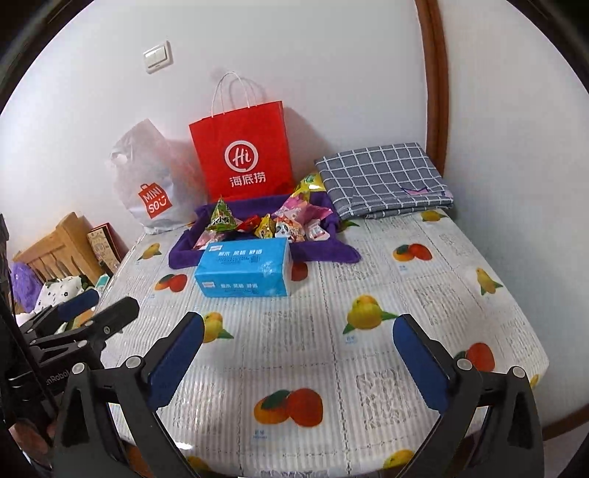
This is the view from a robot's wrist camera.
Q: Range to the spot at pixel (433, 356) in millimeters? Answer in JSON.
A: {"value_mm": 70}
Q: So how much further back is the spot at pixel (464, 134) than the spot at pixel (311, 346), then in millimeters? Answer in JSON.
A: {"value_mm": 167}
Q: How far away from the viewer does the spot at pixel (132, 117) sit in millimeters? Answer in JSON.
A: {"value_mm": 474}
